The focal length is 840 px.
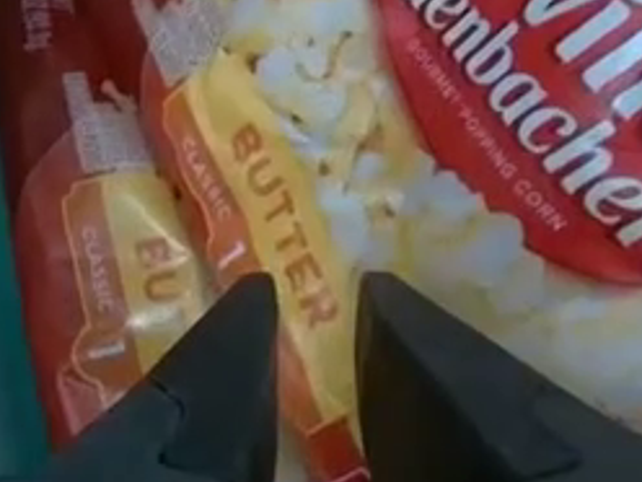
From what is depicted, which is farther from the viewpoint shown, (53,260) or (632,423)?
(53,260)

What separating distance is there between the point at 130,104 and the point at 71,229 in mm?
27

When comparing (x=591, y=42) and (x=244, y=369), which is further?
(x=591, y=42)

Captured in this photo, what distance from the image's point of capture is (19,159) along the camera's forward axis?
0.503 feet

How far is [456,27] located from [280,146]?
0.108ft

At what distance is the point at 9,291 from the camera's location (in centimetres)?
14.5

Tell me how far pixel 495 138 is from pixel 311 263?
3.3 centimetres

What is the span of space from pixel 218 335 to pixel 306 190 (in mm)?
48

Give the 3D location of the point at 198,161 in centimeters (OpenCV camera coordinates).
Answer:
(-2.1, -1.3, 13.9)

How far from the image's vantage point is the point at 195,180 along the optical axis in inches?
5.52

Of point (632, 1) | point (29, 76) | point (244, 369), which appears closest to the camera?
point (244, 369)

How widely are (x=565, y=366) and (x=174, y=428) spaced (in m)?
0.058

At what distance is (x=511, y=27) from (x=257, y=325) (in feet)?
0.175

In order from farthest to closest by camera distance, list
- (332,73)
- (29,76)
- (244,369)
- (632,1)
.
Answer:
(29,76) > (332,73) > (632,1) > (244,369)

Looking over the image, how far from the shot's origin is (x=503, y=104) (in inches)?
4.40

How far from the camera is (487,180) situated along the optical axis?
0.373 feet

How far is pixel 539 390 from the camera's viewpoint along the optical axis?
76mm

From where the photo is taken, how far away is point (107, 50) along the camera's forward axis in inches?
6.21

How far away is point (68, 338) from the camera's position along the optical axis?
0.141m

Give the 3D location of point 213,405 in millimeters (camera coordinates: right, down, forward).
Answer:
(-9, 14, 71)

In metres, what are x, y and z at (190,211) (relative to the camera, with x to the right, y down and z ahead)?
(-0.023, -0.005, 0.144)

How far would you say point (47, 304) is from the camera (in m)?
0.144

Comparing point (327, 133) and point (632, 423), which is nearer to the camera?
point (632, 423)
